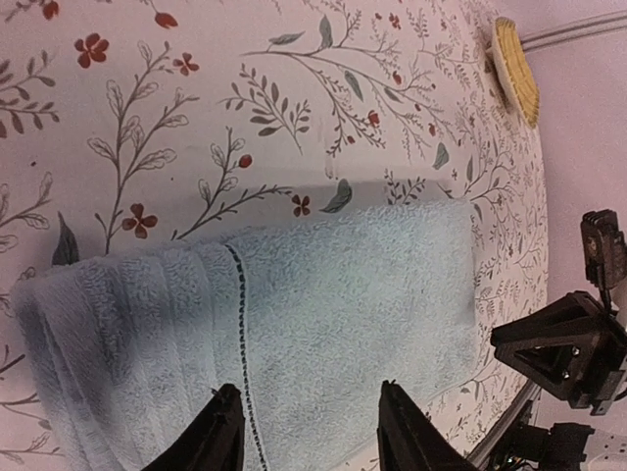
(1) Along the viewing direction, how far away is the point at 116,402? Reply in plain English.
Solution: The z-distance from the camera to the point at 116,402 is 96 mm.
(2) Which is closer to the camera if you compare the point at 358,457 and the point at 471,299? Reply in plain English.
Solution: In the comparison between the point at 358,457 and the point at 471,299, the closer to the camera is the point at 358,457.
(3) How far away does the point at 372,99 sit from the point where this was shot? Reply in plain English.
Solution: The distance between the lens and the point at 372,99 is 216 mm.
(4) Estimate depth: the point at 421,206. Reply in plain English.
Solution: The distance from the camera to the point at 421,206 is 202 mm.
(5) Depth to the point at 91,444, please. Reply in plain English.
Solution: Along the camera's viewing axis, the point at 91,444 is 91 mm out.
